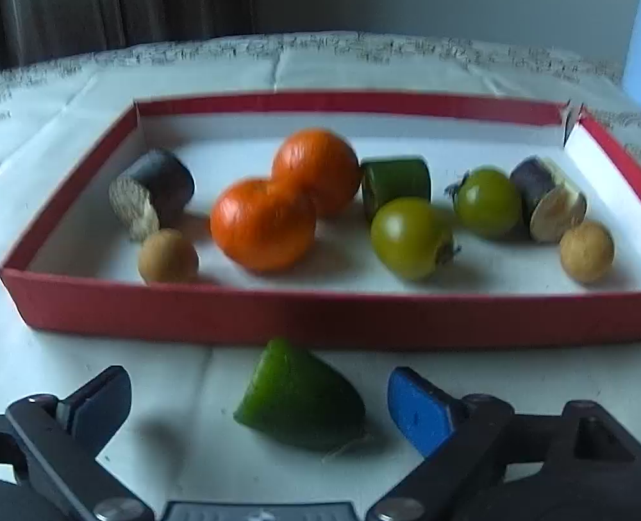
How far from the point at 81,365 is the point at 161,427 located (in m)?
0.05

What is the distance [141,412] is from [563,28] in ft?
3.83

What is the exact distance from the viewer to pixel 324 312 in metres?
0.16

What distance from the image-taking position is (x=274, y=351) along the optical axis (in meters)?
0.14

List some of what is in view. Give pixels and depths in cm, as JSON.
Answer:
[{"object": "red shallow box", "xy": [357, 322], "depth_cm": 16.3}]

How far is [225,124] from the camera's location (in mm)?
310

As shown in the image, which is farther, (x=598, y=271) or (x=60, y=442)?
(x=598, y=271)

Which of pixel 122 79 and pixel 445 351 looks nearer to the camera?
pixel 445 351

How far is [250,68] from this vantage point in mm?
452

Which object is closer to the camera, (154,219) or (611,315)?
(611,315)

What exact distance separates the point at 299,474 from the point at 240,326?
57 mm

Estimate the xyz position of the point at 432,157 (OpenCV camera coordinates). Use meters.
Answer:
(0.073, -0.065, 0.297)

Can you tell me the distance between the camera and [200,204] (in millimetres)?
252

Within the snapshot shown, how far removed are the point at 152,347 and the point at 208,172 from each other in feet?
0.45

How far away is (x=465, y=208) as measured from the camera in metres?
0.23

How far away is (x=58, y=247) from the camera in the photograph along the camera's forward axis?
0.670 feet

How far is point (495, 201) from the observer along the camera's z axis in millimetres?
219

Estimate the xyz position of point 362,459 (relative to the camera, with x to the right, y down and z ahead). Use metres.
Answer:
(0.015, 0.064, 0.144)
